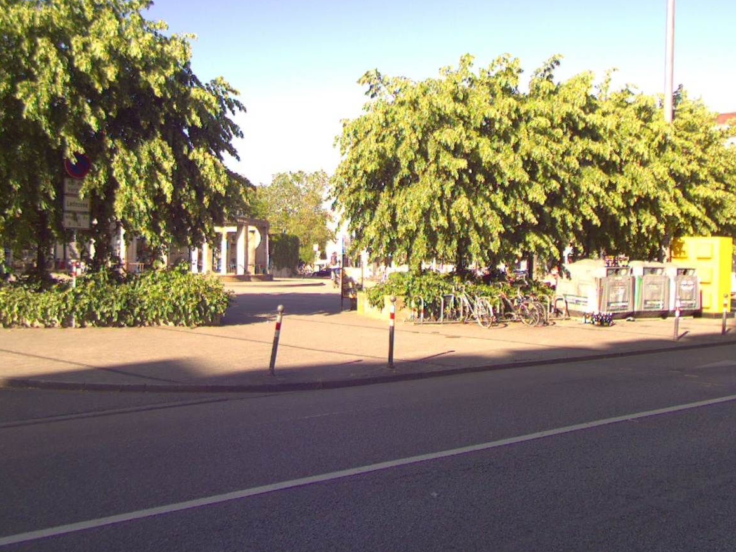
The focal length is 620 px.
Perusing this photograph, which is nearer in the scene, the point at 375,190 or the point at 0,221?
the point at 0,221

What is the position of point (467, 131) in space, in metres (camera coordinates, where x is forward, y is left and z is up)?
(16.27, -2.53, 3.59)

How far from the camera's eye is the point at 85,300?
42.2 feet

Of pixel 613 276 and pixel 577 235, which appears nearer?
pixel 613 276

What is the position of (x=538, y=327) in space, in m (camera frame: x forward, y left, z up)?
(14.94, -3.88, -1.12)

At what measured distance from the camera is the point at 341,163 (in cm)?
1700

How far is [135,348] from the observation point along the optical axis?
32.7 feet

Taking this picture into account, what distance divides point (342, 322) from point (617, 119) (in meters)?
10.8

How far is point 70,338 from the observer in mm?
10698

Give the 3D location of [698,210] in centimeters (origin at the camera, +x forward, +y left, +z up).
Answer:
(2126, -1056, 207)

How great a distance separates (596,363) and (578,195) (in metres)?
8.91

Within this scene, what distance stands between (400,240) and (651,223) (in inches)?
367

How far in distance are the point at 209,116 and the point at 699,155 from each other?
16.3 metres

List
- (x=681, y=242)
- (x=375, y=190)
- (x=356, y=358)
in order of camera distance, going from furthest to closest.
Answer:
1. (x=681, y=242)
2. (x=375, y=190)
3. (x=356, y=358)

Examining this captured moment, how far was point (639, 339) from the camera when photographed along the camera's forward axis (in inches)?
541

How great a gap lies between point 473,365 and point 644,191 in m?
12.1

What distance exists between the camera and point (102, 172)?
1264cm

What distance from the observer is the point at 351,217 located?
1715 cm

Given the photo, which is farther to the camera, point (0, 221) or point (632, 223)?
point (632, 223)

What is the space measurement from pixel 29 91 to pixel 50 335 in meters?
4.50

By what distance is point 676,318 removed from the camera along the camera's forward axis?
59.7 feet

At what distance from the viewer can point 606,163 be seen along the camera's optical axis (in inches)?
747

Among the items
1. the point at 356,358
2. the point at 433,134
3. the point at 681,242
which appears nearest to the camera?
the point at 356,358
